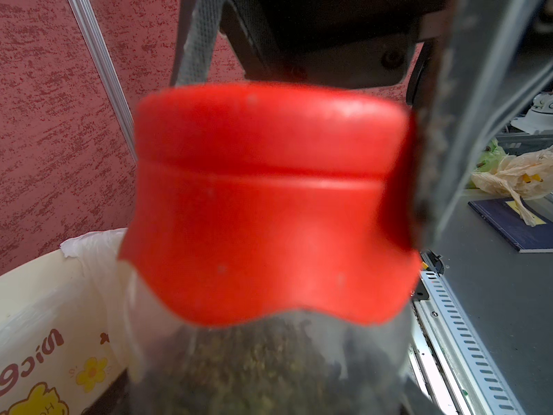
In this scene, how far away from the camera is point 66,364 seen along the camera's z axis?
0.817 feet

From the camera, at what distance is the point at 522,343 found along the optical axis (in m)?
0.445

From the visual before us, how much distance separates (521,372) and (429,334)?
0.125m

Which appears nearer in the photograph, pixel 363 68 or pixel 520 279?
pixel 363 68

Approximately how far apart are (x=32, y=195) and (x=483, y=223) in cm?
109.9

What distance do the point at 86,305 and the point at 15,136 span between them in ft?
1.331

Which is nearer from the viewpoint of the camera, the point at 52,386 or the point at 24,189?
the point at 52,386

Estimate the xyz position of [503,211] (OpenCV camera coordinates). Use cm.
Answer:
(62.8, 1.0, 70.1)

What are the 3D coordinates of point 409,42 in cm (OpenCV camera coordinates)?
(4.9, -5.8, 9.2)

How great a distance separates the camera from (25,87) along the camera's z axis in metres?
0.435

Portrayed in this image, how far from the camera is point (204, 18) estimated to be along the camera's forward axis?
7.7 cm

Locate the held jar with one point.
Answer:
(252, 363)

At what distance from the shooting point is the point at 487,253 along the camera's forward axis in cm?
60.6

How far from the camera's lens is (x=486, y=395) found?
389 mm

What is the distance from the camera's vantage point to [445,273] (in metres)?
0.565

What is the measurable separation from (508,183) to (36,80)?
1194mm

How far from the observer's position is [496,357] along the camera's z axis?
1.407ft

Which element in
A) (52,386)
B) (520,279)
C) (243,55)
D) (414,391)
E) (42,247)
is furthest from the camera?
(520,279)
